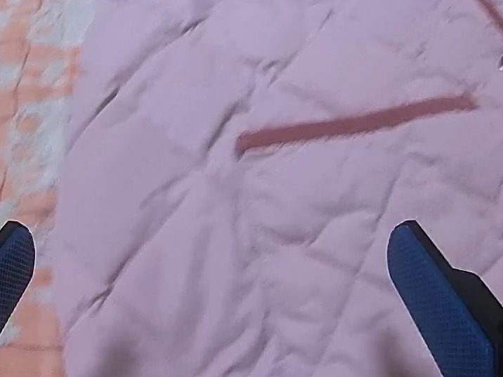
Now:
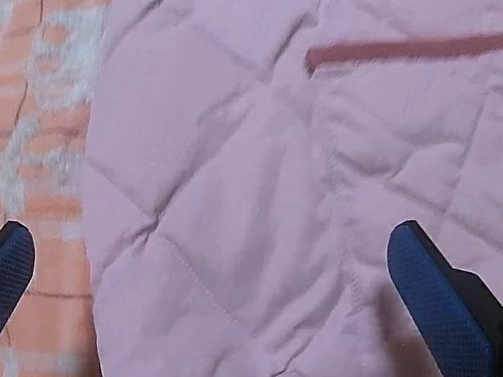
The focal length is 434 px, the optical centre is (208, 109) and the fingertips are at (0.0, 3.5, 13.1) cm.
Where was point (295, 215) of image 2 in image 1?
[222, 281]
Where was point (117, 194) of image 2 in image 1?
[78, 267]
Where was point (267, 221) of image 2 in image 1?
[198, 287]
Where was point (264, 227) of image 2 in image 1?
[196, 292]
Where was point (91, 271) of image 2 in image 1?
[61, 328]
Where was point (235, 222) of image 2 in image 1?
[172, 288]
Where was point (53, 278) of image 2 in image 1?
[32, 333]
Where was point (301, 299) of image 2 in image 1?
[230, 348]
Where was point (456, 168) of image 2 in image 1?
[369, 232]
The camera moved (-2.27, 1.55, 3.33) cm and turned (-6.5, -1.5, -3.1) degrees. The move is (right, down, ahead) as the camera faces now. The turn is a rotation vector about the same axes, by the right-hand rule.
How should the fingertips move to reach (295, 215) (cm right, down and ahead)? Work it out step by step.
In image 1: (222, 281)
Lens distortion: small
Without the rotation = (222, 281) rotated by (6.5, 1.5, 3.1) degrees = (225, 227)
Parallax in x = 225 - 295 = -70 px
Pixels from centre = 225 - 208 = 17 px
Depth = (focal length * move right - pixels from centre * move ahead) / parallax = (434 * (-2.27) - 17 * 3.33) / (-70) = (-985.18 - 56.61) / (-70) = -1041.79 / (-70) = 14.9 cm
Right of the camera: about 3.1 cm
Down from the camera: about 3.8 cm
From the fingertips = (right, down, depth) - fingertips = (3.1, 3.8, 14.9) - (0.0, 3.5, 13.1) = (3.1, 0.3, 1.8) cm
Is that point where the fingertips would close? no
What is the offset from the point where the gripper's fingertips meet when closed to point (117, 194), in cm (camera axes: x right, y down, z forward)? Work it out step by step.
In image 1: (78, 267)
Lens distortion: too large to triangulate
Depth: about 14.8 cm
Right of the camera = (x - centre x) * depth / focal length = (117 - 208) * 14.8 / 434 = -3.1 cm
Down from the camera = (y - centre y) * depth / focal length = (194 - 109) * 14.8 / 434 = 2.9 cm
From the fingertips = (right, down, depth) - fingertips = (-3.1, 2.9, 14.8) - (0.0, 3.5, 13.1) = (-3.1, -0.6, 1.7) cm
Is that point where the fingertips would close? no
